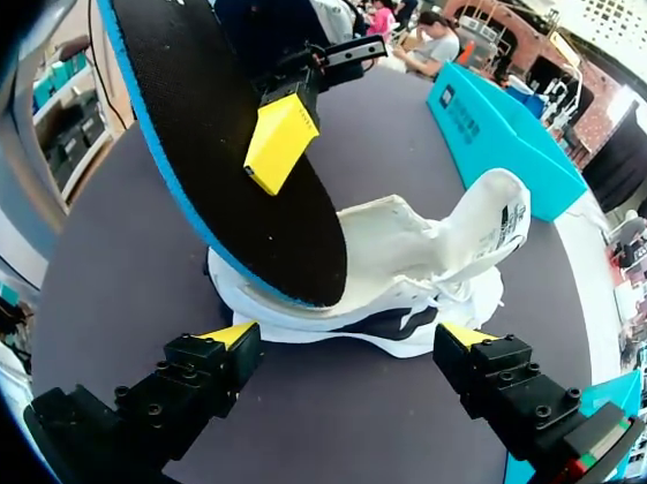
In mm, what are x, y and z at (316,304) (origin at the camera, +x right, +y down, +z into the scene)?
(-4, 29, 111)

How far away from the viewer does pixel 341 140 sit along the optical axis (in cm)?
36.7

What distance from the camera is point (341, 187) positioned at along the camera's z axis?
0.31 m

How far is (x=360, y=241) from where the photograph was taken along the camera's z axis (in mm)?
176

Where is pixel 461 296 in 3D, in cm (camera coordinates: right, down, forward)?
(10.2, 4.2, 15.7)

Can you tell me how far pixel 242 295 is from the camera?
0.14 m

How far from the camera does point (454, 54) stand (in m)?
1.17

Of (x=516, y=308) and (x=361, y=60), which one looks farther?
(x=516, y=308)

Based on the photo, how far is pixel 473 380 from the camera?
0.06 metres

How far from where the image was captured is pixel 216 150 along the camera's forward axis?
6.7cm

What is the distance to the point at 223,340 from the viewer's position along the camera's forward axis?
8.3 centimetres

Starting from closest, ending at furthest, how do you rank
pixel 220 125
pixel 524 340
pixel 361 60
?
1. pixel 220 125
2. pixel 361 60
3. pixel 524 340

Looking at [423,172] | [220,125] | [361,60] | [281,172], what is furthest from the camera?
[423,172]

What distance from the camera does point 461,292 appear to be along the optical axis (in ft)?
0.52

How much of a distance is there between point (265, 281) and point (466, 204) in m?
0.14

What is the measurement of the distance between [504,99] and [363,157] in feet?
1.81

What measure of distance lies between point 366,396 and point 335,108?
0.46 metres

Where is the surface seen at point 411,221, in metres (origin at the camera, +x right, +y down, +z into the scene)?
(0.061, -0.014, 0.162)

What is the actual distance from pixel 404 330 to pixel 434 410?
11.3 cm

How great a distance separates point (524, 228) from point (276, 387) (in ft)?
0.71

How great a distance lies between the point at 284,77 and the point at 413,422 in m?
0.30

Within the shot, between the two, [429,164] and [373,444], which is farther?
[429,164]

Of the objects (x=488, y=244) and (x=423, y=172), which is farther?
(x=423, y=172)
